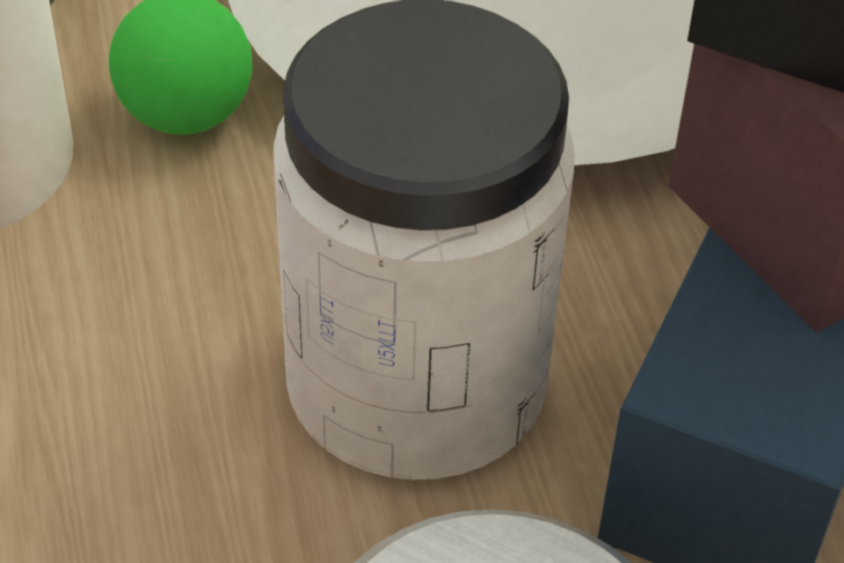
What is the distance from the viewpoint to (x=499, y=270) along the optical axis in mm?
397

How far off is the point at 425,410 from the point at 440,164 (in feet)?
0.25

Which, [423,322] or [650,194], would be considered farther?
[650,194]

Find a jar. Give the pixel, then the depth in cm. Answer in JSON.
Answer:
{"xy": [421, 234], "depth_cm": 38.7}

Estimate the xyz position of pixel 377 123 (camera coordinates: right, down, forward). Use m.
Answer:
(-0.010, -0.035, 0.387)

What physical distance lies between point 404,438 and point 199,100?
0.13m

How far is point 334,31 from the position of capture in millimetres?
407

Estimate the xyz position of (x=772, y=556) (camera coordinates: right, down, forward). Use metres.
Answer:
(0.083, 0.065, 0.418)

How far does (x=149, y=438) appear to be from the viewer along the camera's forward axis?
464 mm

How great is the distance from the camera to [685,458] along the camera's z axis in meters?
0.41

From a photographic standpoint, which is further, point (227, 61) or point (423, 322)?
point (227, 61)

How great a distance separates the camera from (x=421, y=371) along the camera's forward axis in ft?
1.37

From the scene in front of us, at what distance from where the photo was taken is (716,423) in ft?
1.32

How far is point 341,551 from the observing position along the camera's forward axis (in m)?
0.44

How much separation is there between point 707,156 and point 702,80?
0.068 ft

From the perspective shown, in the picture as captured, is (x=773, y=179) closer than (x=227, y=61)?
Yes

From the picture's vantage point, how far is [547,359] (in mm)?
449

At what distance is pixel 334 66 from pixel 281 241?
46 millimetres
